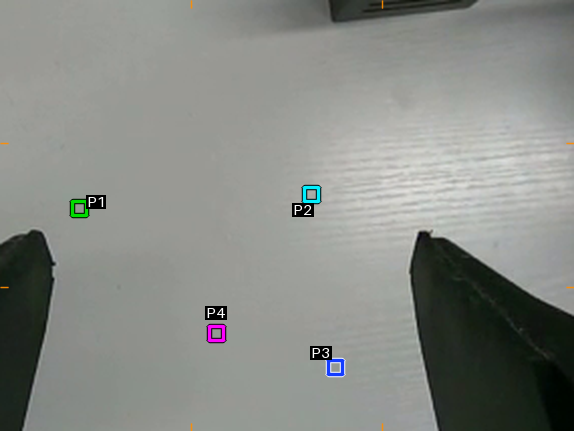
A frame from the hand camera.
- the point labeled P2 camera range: 40.3 cm
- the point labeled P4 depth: 39.9 cm
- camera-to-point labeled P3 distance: 40.4 cm
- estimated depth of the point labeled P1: 39.3 cm
